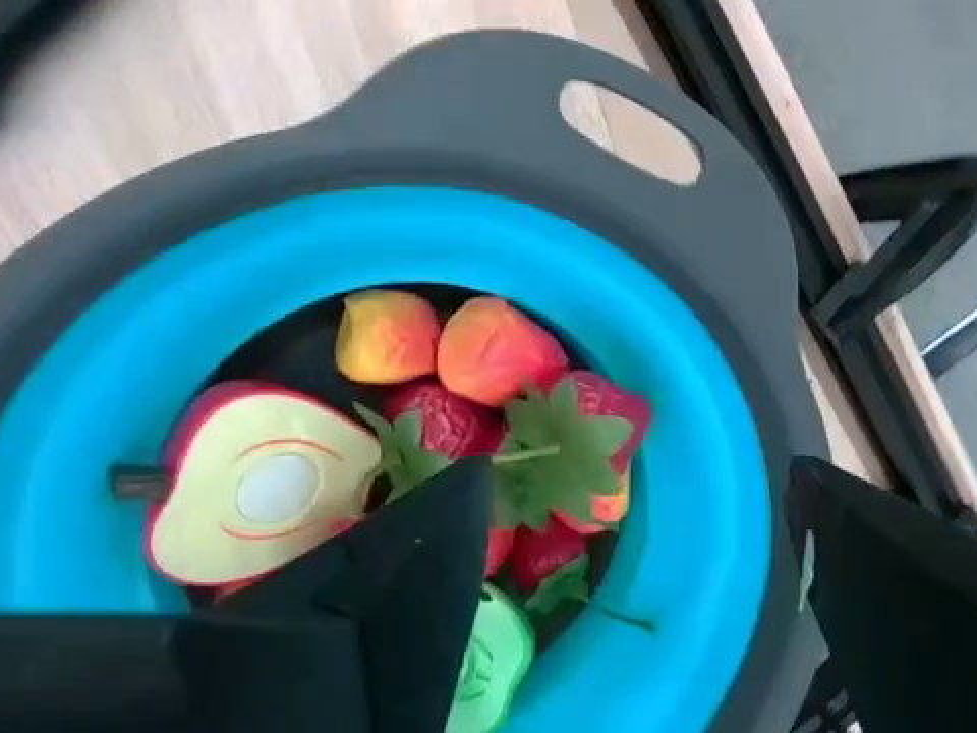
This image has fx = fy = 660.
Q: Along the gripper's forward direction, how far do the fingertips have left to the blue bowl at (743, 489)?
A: 5.8 cm
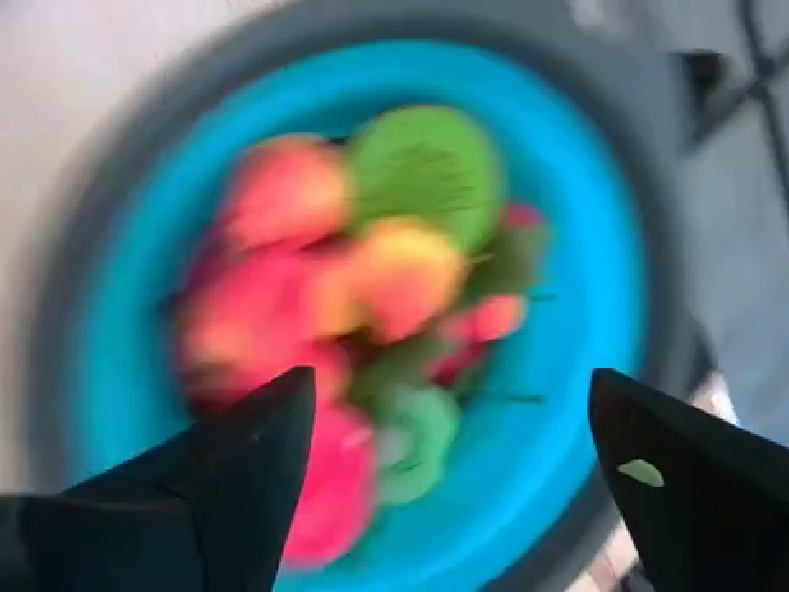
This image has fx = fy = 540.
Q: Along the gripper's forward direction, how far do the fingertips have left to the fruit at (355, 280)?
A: 3.3 cm
